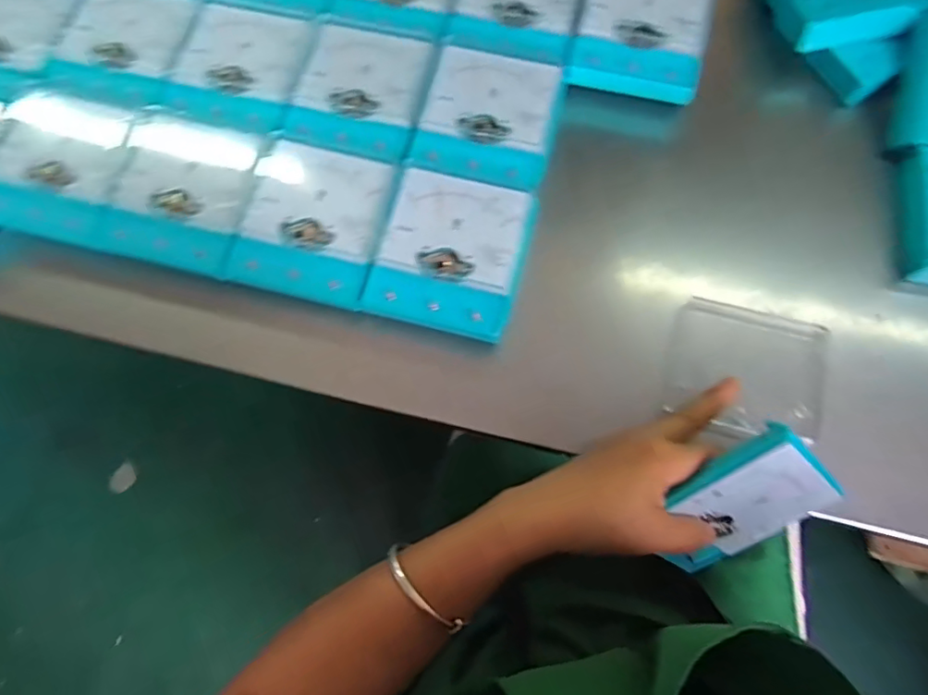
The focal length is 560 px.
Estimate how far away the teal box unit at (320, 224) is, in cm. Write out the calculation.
Edges: (329, 150), (288, 295)
Real size ≈ 11.0 cm
Size in the image = √((329 − 288)² + (295 − 150)²) = 151 px
Depth = focal length × real size ÷ size in the image = 560 × 11.0 ÷ 151 = 40.8 cm
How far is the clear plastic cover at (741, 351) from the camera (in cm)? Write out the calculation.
Edges: (667, 369), (826, 369)
Real size ≈ 11.3 cm
Size in the image = 826 − 667 = 159 px
Depth = focal length × real size ÷ size in the image = 560 × 11.3 ÷ 159 = 39.8 cm
